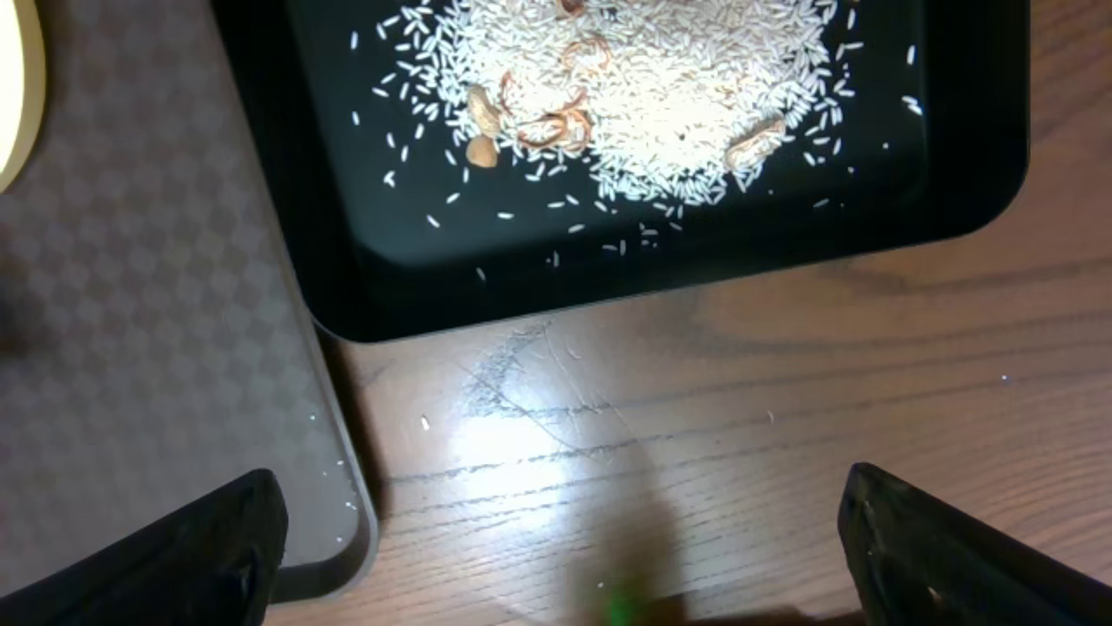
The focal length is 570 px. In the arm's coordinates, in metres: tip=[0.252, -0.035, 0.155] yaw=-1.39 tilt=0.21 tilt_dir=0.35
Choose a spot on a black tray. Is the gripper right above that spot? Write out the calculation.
Black tray: at (391, 286)
Going straight down, the gripper lands at: (564, 321)
Gap right in the image ≈ -0.080 m
Gap up in the image ≈ 0.007 m
Image right, in the arm's axes = (cos(yaw), sin(yaw)) = (cos(-1.39), sin(-1.39)) = (0.180, -0.984)
Image up, in the arm's axes = (-sin(yaw), cos(yaw)) = (0.984, 0.180)
Move = gap right * image right + gap up * image up = -0.080 * (0.180, -0.984) + 0.007 * (0.984, 0.180) = (-0.008, 0.080) m
Goal = tip + move = (0.252, -0.035) + (-0.008, 0.080) = (0.244, 0.045) m
Length of the move = sqrt((-0.008)^2 + 0.080^2) = 0.080 m
Lined up (within 0.02 m)? 0.080 >= 0.02, so no
